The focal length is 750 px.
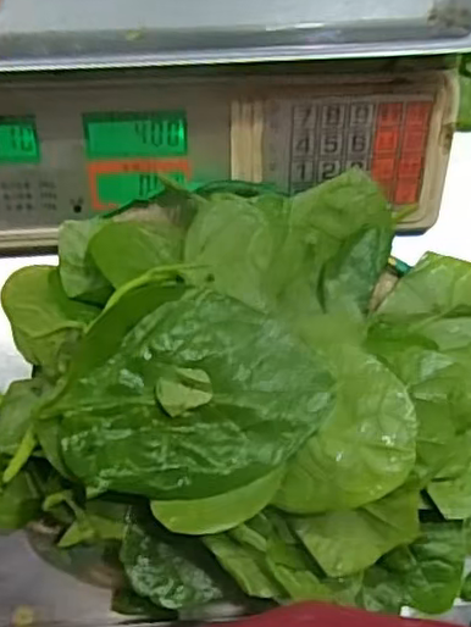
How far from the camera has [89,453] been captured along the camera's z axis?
1.251ft

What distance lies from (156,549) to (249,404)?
3.87 inches

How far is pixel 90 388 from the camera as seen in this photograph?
394 mm

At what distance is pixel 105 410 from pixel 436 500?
0.648ft

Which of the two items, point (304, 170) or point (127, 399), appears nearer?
point (127, 399)

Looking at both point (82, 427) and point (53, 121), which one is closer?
point (82, 427)

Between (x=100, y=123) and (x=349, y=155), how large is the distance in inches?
5.81

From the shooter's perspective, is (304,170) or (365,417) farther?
(304,170)

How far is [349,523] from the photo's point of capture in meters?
0.418

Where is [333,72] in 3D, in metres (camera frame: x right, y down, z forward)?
(0.056, -0.136, 0.434)

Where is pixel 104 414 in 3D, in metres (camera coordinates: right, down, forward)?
(-0.068, 0.052, 0.385)

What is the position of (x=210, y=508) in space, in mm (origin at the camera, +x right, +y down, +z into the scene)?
(-13, 100, 379)

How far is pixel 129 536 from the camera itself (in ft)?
1.333

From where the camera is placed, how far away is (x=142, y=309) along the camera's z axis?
0.401 metres

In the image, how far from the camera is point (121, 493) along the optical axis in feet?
1.244

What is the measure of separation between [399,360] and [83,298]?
0.606ft

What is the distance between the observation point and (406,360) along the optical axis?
0.435 m

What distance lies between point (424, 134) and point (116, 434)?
0.253 meters

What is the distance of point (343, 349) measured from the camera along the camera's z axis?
0.404 meters

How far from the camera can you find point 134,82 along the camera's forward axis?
42.2cm
